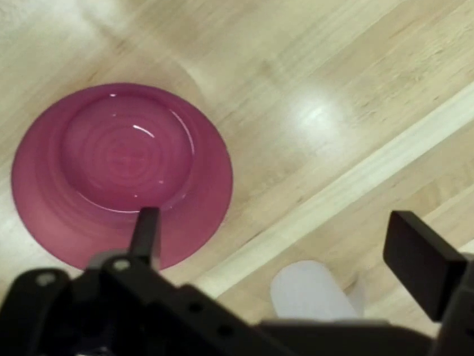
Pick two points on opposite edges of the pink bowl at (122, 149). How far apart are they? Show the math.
Actual span ≈ 12.3 cm
Edge pixels: (12, 176), (231, 175)
Span in the image = √((231 − 12)² + (176 − 175)²) = 219 px
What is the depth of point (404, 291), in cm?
35.8
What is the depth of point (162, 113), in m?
0.26
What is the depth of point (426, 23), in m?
0.25
